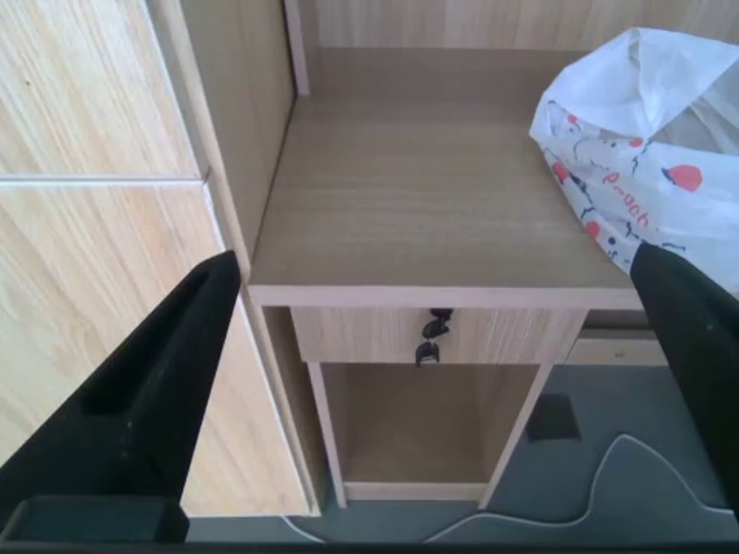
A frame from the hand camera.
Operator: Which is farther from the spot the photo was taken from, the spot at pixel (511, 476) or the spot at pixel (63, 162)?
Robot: The spot at pixel (511, 476)
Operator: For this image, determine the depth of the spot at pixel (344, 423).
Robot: 34.6 in
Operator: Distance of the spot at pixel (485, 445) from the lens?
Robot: 35.2 in
